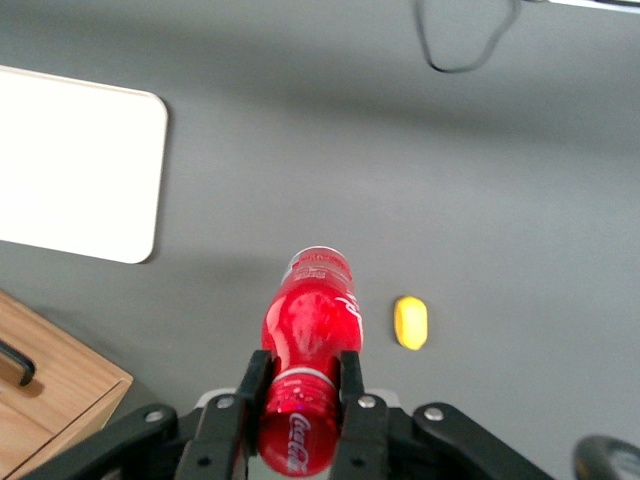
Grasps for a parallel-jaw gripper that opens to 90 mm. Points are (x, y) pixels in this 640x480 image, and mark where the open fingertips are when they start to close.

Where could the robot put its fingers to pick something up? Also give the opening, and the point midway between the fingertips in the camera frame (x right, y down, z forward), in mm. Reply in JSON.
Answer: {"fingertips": [[388, 321], [430, 318]], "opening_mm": 65, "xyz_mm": [134, 126, 607]}

